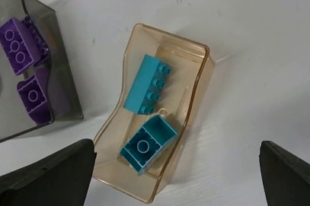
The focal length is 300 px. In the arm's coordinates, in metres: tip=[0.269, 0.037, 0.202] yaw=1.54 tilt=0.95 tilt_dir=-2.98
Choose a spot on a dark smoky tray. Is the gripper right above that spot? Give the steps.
Dark smoky tray: pixel (24, 65)
Where the gripper would land: (228, 134)
Error right in the picture ~ -0.229 m
Error up in the picture ~ 0.078 m
Picture right, in the arm's axes = (cos(yaw), sin(yaw)) = (cos(1.54), sin(1.54)) = (0.031, 1.000)
Picture up, in the arm's axes = (-sin(yaw), cos(yaw)) = (-1.000, 0.031)
Move = error right * picture right + error up * picture up = -0.229 * (0.031, 1.000) + 0.078 * (-1.000, 0.031) = (-0.085, -0.227) m
Target = tip + move = (0.269, 0.037) + (-0.085, -0.227) = (0.184, -0.190) m
Length of the move = sqrt((-0.085)**2 + (-0.227)**2) = 0.242 m
Lined up (within 0.02 m)? 0.242 >= 0.02, so no
